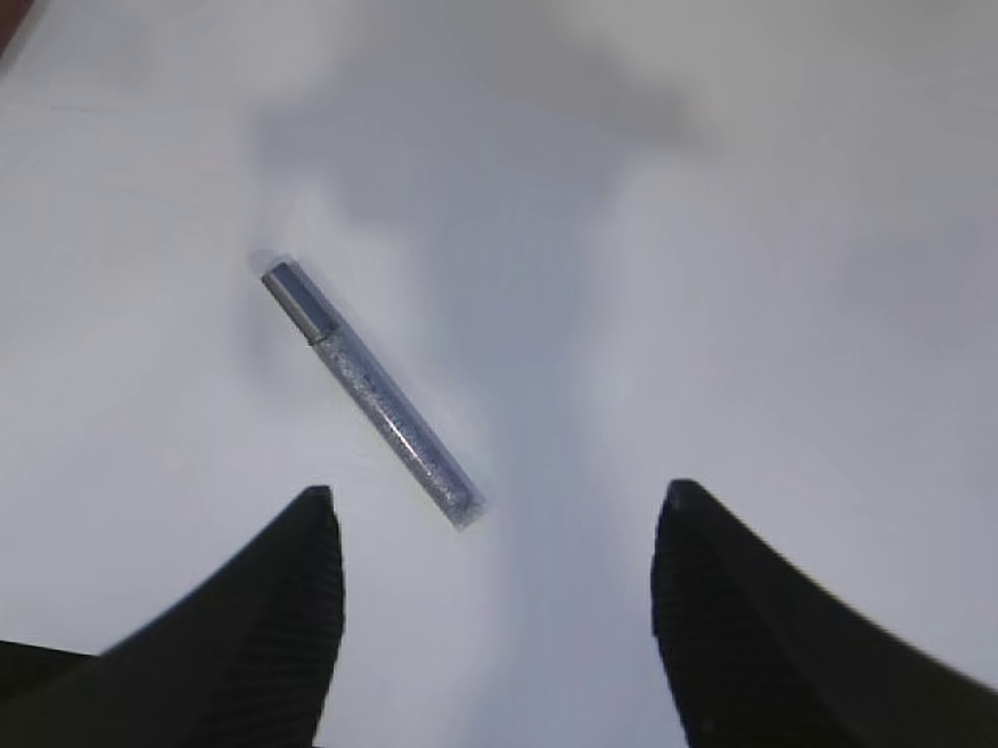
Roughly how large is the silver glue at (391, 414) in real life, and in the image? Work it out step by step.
Physical size ≈ 13.0 cm
Edges: (275, 267), (475, 519)
Apparent size = √((475 - 275)² + (519 - 267)²) = 322 px
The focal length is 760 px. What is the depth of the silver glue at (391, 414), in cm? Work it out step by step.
Distance = focal length × physical size / apparent size = 760 × 13.0 / 322 = 30.7 cm
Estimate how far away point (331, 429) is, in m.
0.312
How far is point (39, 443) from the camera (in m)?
0.298
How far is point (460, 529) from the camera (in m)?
0.323
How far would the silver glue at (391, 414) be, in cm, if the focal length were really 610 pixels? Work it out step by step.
Distance = focal length × physical size / apparent size = 610 × 13.0 / 322 = 24.6 cm
